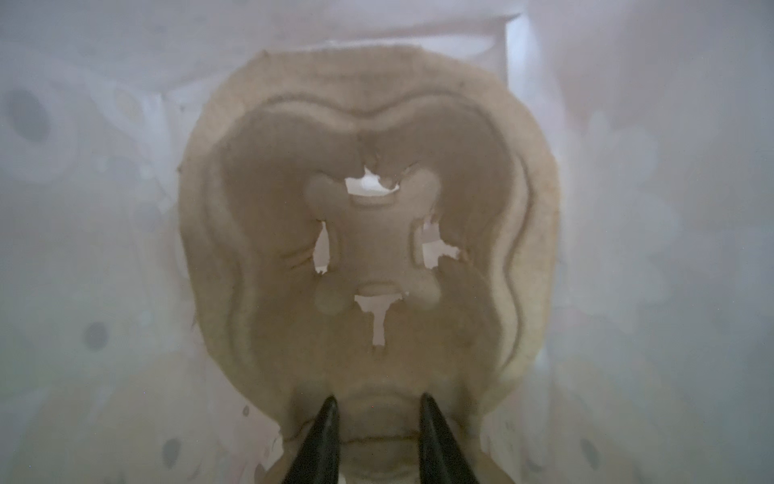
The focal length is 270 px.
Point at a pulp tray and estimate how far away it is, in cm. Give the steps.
Pixel: (368, 125)
Endpoints: (187, 264), (554, 264)
Apparent size = 554 - 187 = 367 px
Physical size ≈ 11.0 cm
Distance from the camera = focal length × physical size / apparent size = 270 × 11.0 / 367 = 8.1 cm
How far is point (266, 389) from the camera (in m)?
0.093
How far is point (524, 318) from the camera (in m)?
0.086
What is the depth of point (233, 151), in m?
0.080
